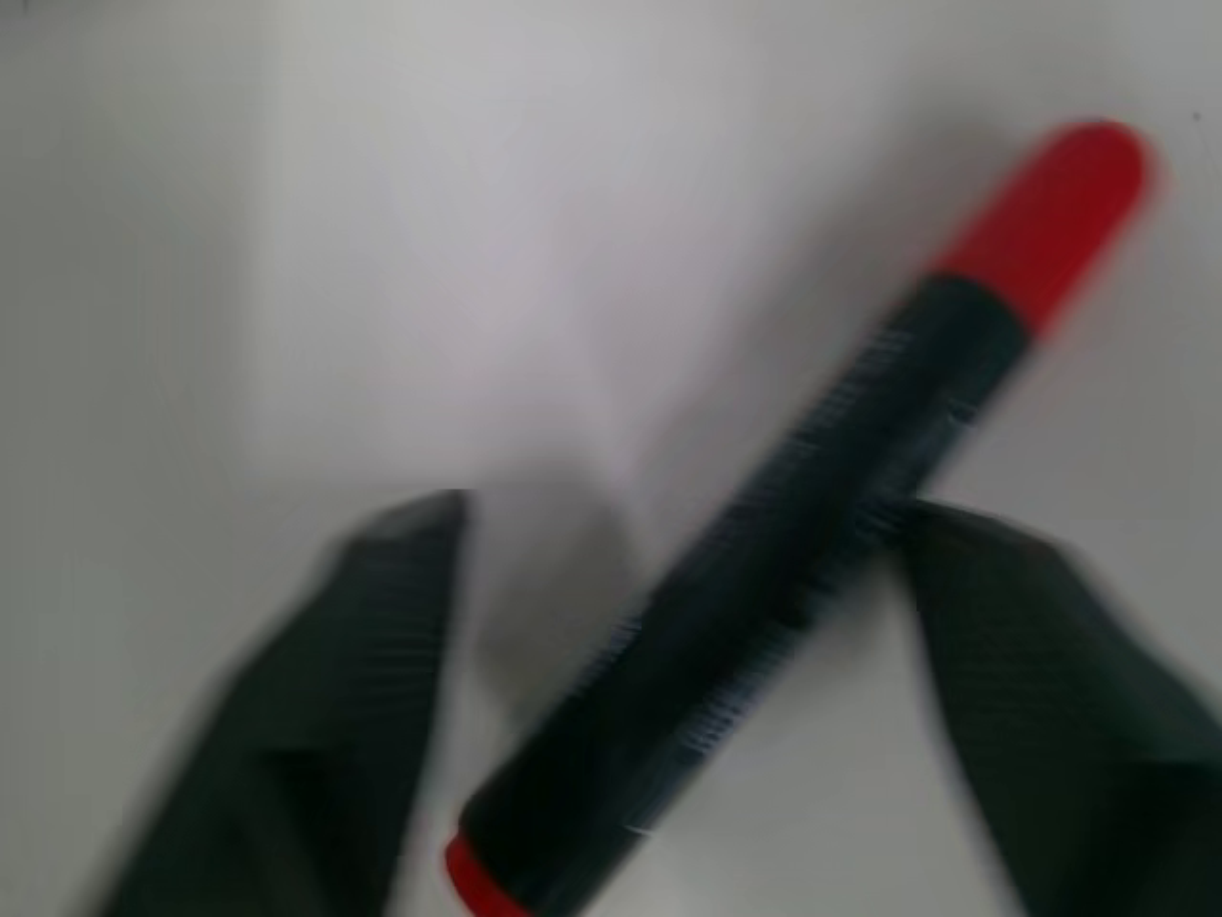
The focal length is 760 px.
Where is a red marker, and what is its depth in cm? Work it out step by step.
Position in the image: (569, 803)
Edges: (751, 478), (855, 568)
Size in the image = sqrt((855 - 751)**2 + (568 - 478)**2) = 138 px
Actual size ~ 1.6 cm
Depth = focal length * actual size / size in the image = 760 * 1.6 / 138 = 8.8 cm
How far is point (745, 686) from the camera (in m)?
0.088
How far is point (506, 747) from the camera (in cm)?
9.7
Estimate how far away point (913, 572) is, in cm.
9.3
